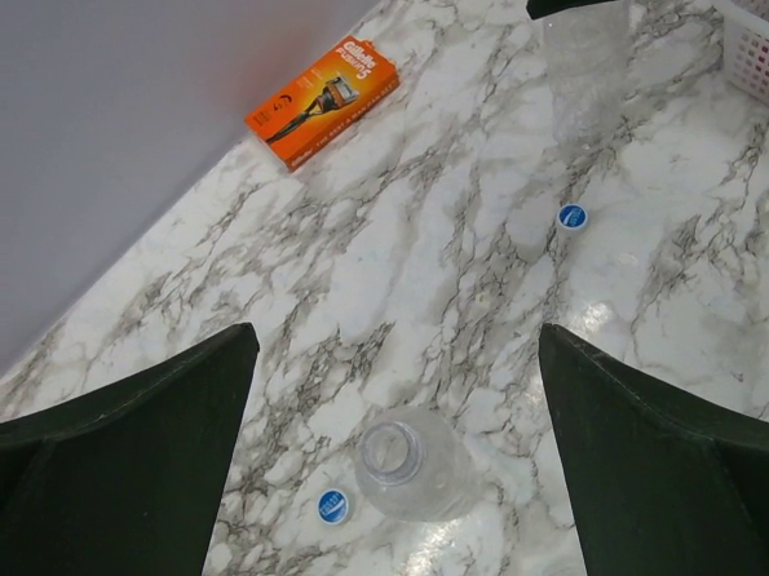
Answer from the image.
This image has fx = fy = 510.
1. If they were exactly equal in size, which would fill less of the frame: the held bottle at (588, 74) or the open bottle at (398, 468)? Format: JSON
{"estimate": "the held bottle"}
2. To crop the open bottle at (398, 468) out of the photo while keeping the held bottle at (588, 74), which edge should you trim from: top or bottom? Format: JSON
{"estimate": "bottom"}
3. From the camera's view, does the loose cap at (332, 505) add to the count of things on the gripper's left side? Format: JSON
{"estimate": "yes"}
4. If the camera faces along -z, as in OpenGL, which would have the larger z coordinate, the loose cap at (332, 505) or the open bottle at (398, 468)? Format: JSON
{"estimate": "the open bottle"}
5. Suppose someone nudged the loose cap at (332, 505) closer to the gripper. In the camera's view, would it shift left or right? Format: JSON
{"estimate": "right"}
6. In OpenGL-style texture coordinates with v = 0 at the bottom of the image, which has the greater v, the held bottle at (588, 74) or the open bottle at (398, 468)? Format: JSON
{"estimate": "the held bottle"}
